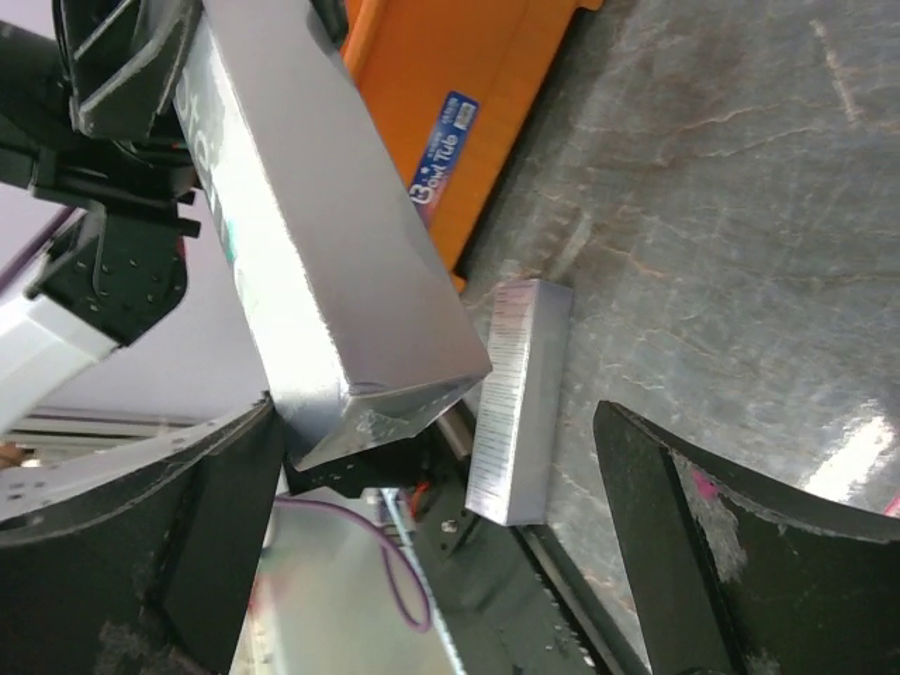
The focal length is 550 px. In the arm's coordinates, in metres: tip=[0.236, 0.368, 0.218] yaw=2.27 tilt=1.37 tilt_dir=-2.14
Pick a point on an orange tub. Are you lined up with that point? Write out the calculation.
Orange tub: at (447, 73)
Where the gripper would land, going straight down: (440, 415)
Gap right in the picture ≈ -0.123 m
Gap up in the picture ≈ 0.277 m
Picture right, in the arm's axes = (cos(yaw), sin(yaw)) = (cos(2.27), sin(2.27)) = (-0.644, 0.765)
Picture up, in the arm's axes = (-sin(yaw), cos(yaw)) = (-0.765, -0.644)
Move = gap right × picture right + gap up × picture up = -0.123 × (-0.644, 0.765) + 0.277 × (-0.765, -0.644) = (-0.133, -0.272) m
Target = tip + move = (0.236, 0.368) + (-0.133, -0.272) = (0.103, 0.096) m
Distance to move = √((-0.133)² + (-0.272)²) = 0.303 m
Lined up (within 0.02 m)? 0.303 ≥ 0.02, so no
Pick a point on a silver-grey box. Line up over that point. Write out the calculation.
Silver-grey box: at (529, 322)
Where the gripper would land, going straight down: (440, 415)
Gap right in the picture ≈ -0.132 m (measured parallel to the ground, though from here the point appears right of the landing spot)
Gap up in the picture ≈ 0.107 m
Picture right, in the arm's axes = (cos(yaw), sin(yaw)) = (cos(2.27), sin(2.27)) = (-0.644, 0.765)
Picture up, in the arm's axes = (-sin(yaw), cos(yaw)) = (-0.765, -0.644)
Move = gap right × picture right + gap up × picture up = -0.132 × (-0.644, 0.765) + 0.107 × (-0.765, -0.644) = (0.003, -0.170) m
Target = tip + move = (0.236, 0.368) + (0.003, -0.170) = (0.239, 0.198) m
Distance to move = √(0.003² + (-0.170)²) = 0.170 m
Lined up before moving (within 0.02 m)? 0.170 ≥ 0.02, so no
